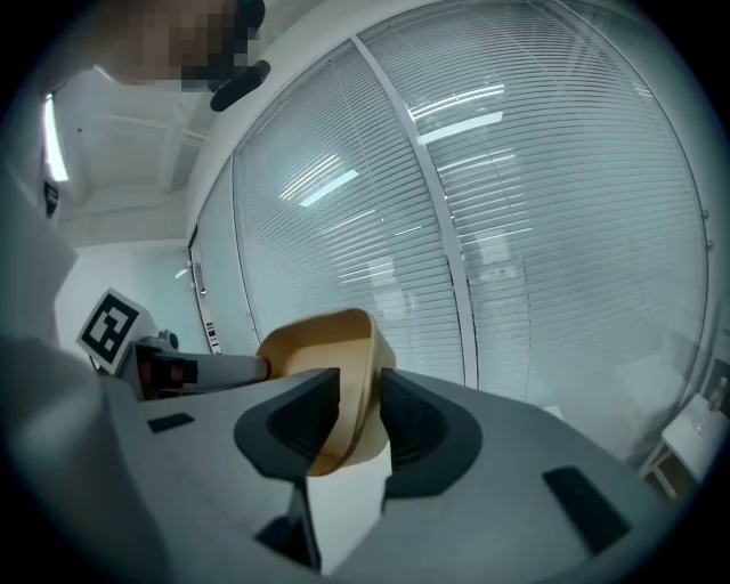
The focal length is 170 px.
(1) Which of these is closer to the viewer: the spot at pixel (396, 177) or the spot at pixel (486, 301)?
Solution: the spot at pixel (486, 301)
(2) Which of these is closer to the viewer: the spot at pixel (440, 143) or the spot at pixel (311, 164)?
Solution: the spot at pixel (440, 143)
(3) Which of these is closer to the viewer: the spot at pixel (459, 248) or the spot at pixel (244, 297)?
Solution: the spot at pixel (459, 248)
